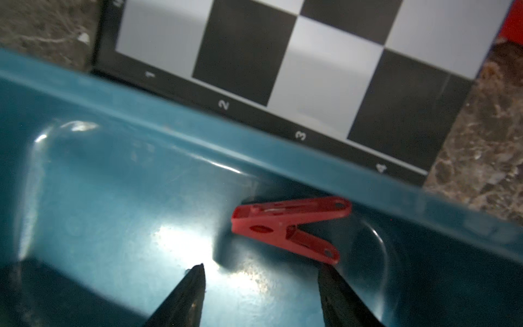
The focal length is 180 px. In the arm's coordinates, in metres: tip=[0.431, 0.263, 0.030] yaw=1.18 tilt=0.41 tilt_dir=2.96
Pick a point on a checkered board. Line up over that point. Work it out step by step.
Checkered board: at (351, 76)
Spot straight below the gripper: (261, 263)
Offset right in the image ≈ 0.035 m
Offset up in the image ≈ 0.083 m
Image right, in the arm's axes = (cos(yaw), sin(yaw)) = (cos(1.18), sin(1.18)) = (0.381, 0.925)
Image up, in the arm's axes = (-sin(yaw), cos(yaw)) = (-0.925, 0.381)
Move = offset right × image right + offset up × image up = 0.035 × (0.381, 0.925) + 0.083 × (-0.925, 0.381) = (-0.063, 0.064) m
Target = tip + move = (0.431, 0.263) + (-0.063, 0.064) = (0.368, 0.327) m
Length of the move = √((-0.063)² + 0.064²) = 0.090 m
Lined up before the move (within 0.02 m)? 0.090 ≥ 0.02, so no
